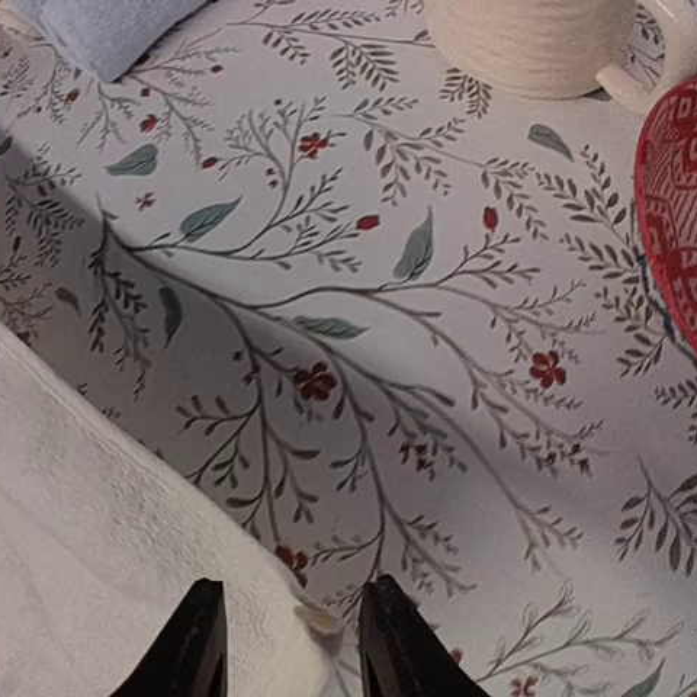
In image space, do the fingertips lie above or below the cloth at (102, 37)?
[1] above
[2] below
[2]

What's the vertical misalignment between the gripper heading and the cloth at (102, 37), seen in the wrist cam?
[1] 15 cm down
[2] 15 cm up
[2]

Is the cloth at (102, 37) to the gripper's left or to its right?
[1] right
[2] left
[2]

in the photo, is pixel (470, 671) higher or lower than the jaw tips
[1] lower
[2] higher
[1]

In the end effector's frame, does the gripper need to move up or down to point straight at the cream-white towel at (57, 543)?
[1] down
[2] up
[1]

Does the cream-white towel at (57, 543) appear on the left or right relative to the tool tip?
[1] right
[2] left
[2]

